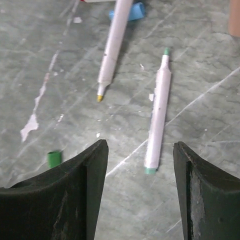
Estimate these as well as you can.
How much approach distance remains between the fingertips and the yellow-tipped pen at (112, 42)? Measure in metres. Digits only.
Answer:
0.092
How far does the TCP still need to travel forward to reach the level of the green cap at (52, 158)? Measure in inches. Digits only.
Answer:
1.4
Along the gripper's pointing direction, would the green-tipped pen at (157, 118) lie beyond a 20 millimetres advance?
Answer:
yep
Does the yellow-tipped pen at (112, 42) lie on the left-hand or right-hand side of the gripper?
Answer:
left
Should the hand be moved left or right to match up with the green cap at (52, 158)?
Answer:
left
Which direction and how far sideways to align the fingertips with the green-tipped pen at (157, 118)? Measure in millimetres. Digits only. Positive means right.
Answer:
+13
